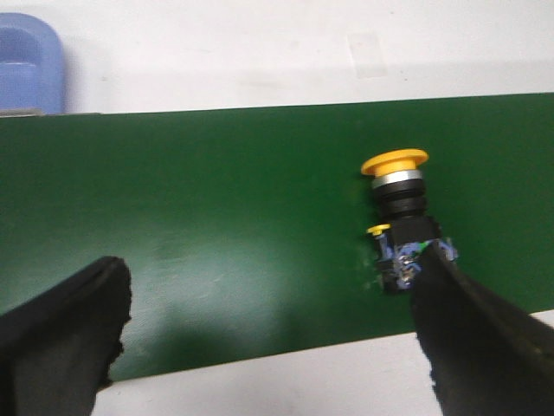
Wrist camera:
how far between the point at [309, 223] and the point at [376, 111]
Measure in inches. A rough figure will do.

4 in

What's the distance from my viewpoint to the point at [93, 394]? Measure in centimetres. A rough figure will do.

9 cm

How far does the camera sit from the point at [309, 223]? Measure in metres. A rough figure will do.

0.26 m

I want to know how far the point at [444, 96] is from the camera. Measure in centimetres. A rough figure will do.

39 cm

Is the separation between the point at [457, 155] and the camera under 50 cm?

yes

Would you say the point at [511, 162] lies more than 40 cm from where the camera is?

no

